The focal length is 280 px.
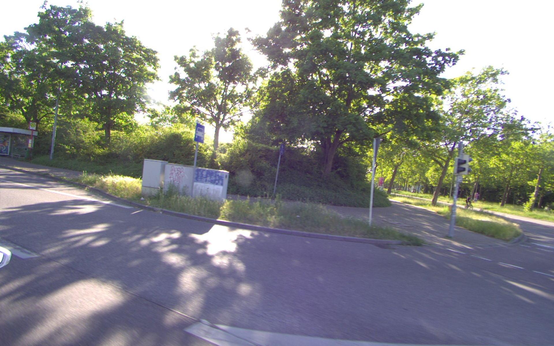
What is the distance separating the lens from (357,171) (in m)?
23.5

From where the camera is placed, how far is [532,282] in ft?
19.4

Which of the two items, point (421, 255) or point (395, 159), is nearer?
point (421, 255)

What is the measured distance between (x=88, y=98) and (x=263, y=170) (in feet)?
50.8

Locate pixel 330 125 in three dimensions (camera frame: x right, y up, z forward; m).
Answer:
(2.46, 2.51, 13.45)

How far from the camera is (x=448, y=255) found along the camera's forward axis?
7733 millimetres

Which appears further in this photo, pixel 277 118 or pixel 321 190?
pixel 321 190

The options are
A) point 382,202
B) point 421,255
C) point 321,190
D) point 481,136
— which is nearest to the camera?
point 421,255

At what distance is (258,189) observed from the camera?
1529 cm

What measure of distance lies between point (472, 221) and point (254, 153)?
1187 cm

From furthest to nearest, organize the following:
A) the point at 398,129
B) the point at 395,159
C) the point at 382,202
the point at 395,159
the point at 382,202
the point at 398,129

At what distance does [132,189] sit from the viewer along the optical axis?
1057 centimetres

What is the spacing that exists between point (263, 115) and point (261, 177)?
3266 millimetres

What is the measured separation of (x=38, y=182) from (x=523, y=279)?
17.2 m

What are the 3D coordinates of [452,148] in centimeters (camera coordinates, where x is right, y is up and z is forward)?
(1703, 308, 2788)

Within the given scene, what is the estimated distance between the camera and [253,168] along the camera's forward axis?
16.4 metres

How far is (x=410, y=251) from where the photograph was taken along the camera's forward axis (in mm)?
7615

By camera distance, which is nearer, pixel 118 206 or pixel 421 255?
pixel 421 255

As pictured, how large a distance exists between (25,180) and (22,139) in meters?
19.3

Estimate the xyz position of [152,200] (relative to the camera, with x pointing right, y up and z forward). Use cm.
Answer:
(-432, -66, 979)

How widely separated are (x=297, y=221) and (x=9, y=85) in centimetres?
2718

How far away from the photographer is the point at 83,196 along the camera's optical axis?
10039 mm

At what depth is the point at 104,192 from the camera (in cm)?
1090
